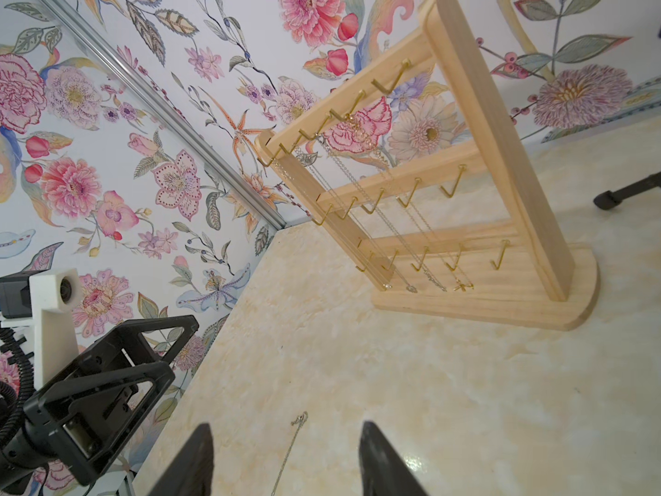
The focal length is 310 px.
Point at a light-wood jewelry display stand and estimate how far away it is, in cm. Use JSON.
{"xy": [516, 271], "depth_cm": 34.1}
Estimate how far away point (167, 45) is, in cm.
66.8
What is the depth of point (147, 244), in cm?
81.4
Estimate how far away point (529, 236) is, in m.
0.25
